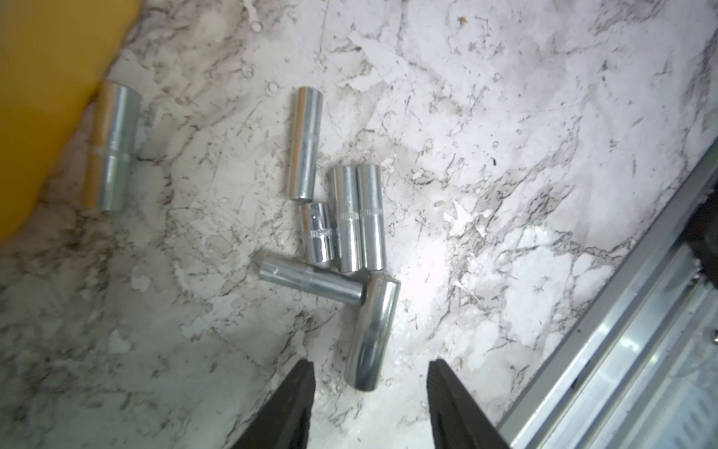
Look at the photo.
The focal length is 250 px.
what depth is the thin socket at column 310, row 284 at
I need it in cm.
about 11 cm
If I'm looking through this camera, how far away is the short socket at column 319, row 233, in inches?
about 4 in
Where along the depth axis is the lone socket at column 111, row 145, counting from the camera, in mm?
about 93 mm
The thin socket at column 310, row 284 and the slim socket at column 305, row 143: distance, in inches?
about 2 in
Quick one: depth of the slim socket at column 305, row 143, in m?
about 0.11 m
